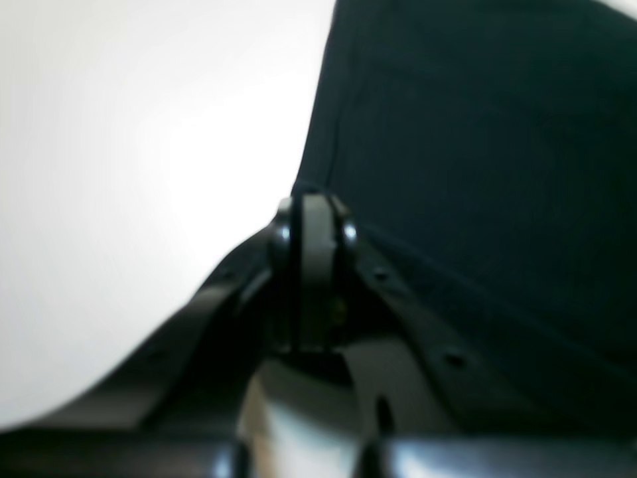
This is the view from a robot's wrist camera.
> What distance is point (306, 101) from the camera at?
25.4 centimetres.
> At what distance from the camera does point (84, 111) appear?
22.6 centimetres.
> Along the viewing direction, how far away is point (185, 246)?
19.7 centimetres.
> Tell me the distance from the viewpoint to point (8, 198).
19.4 centimetres.
> closest to cam between point (72, 255) and point (68, 72)?
Point (72, 255).
> Give an estimate of the distance between point (68, 72) and point (8, 198).
10.0 centimetres.
